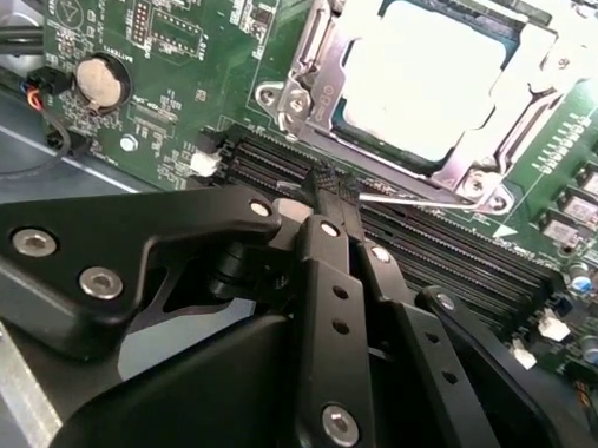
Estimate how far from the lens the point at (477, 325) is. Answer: That's 11.5 centimeters.
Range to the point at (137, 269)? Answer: The camera is 7.6 centimeters from the point at (137, 269).
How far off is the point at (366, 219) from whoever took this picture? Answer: Approximately 19.0 centimeters.
